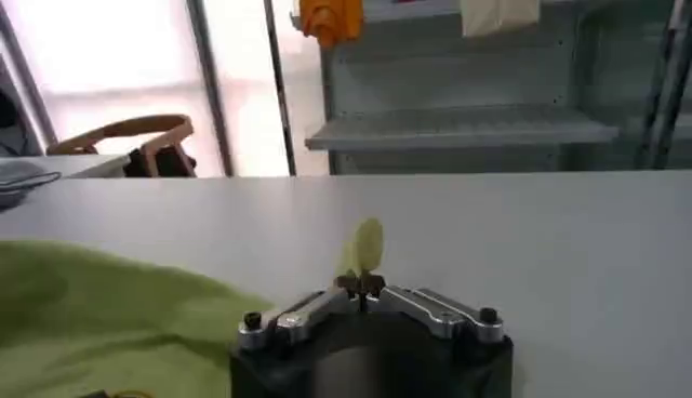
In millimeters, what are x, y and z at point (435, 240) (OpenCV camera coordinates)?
(91, 37, 383)

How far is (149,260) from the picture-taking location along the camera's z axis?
15.72 inches

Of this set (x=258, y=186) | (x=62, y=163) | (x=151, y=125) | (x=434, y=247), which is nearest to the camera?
(x=434, y=247)

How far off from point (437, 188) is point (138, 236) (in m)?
0.409

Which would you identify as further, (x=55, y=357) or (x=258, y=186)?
(x=258, y=186)

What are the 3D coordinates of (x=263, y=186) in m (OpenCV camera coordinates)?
(-0.146, -0.032, 0.601)

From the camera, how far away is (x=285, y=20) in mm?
1595

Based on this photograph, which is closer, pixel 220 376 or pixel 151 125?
pixel 220 376

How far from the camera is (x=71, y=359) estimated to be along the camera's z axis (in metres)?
0.252

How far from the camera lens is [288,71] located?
1.683 metres

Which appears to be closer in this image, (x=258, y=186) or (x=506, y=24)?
(x=258, y=186)

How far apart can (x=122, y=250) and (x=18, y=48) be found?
2.460 m

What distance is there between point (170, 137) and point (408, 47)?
108.2cm

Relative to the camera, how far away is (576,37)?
120.6cm

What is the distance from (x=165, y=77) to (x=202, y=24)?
1.232 ft

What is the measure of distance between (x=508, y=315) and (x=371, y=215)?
21.8 centimetres

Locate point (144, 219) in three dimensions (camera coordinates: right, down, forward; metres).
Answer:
(-0.298, 0.019, 0.514)

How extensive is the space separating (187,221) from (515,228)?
41.7cm

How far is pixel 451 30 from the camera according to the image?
4.208 ft

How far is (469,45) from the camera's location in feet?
4.231

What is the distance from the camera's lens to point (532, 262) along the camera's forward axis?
1.086 ft

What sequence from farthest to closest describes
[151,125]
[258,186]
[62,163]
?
[151,125] > [62,163] > [258,186]

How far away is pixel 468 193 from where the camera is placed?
1.620 feet
